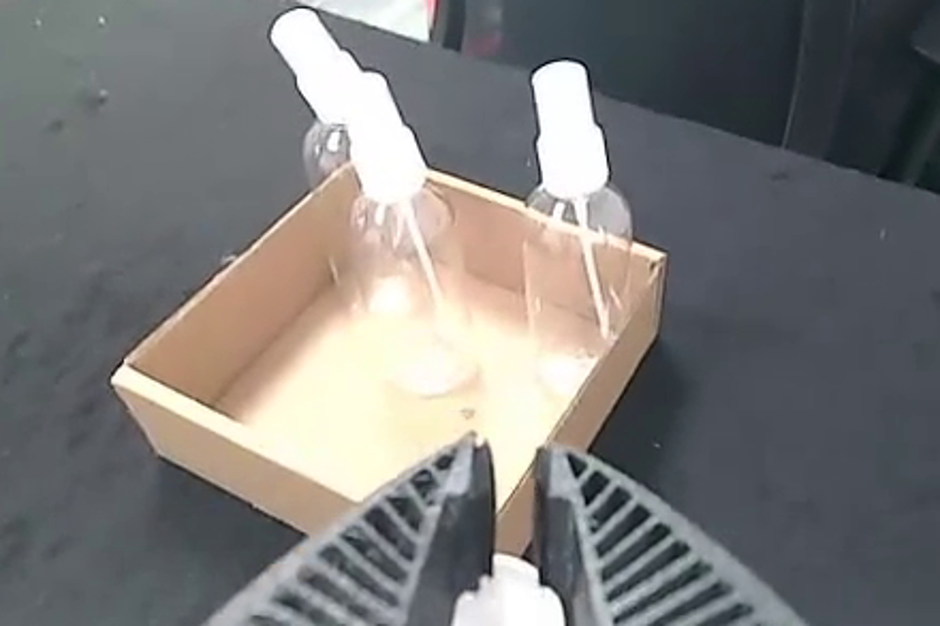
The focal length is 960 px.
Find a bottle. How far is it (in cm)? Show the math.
Position in the image: (575, 255)
Opposite edges: (535, 228), (631, 228)
Span in the image = 631 - 535 = 96 px
Physical span ≈ 3.4 cm
Depth = focal length × physical span / span in the image = 960 × 3.4 / 96 = 34.0 cm
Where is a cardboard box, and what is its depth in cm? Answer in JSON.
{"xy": [261, 392], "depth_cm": 38.8}
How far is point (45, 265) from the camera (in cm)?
43.6
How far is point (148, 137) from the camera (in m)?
0.49
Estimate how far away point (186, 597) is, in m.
0.34
